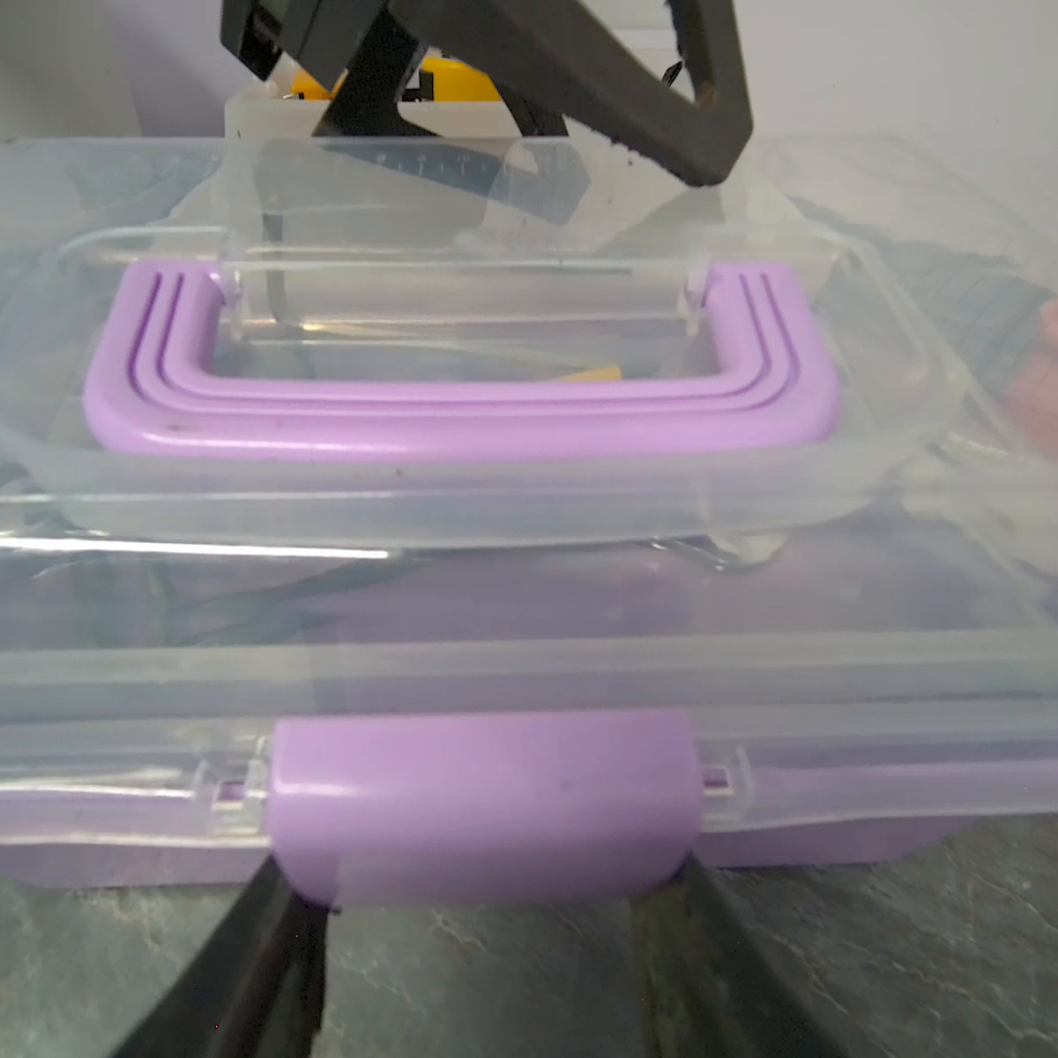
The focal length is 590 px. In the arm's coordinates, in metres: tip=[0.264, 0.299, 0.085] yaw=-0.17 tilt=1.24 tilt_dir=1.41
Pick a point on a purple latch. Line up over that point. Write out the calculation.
Purple latch: pixel (480, 796)
Spot straight below the gripper: (470, 856)
Error right in the picture ≈ 0.002 m
Error up in the picture ≈ -0.006 m, after correcting for the viewing angle (in raw pixels, the point is above the landing spot)
Picture right, in the arm's axes = (cos(yaw), sin(yaw)) = (cos(-0.17), sin(-0.17)) = (0.986, -0.169)
Picture up, in the arm's axes = (-sin(yaw), cos(yaw)) = (0.169, 0.986)
Move = error right · picture right + error up · picture up = 0.002 · (0.986, -0.169) + (-0.006) · (0.169, 0.986) = (0.001, -0.006) m
Goal = tip + move = (0.264, 0.299) + (0.001, -0.006) = (0.265, 0.293) m
Distance to move = √(0.001² + (-0.006)²) = 0.006 m
Already lined up (within 0.02 m)? 0.006 < 0.02, so yes
